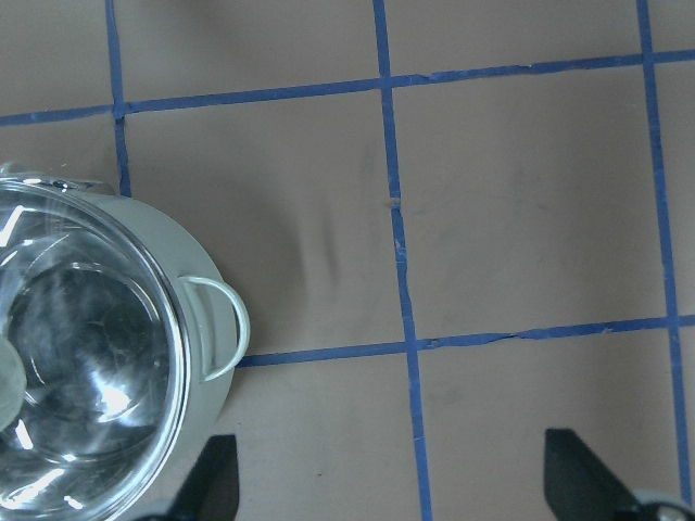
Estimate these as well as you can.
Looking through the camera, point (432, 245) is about 0.45 meters away.
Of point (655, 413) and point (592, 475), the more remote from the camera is point (655, 413).
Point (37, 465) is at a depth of 0.39 meters.
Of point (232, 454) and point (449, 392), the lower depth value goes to point (232, 454).
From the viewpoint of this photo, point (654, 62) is 0.45 meters away.
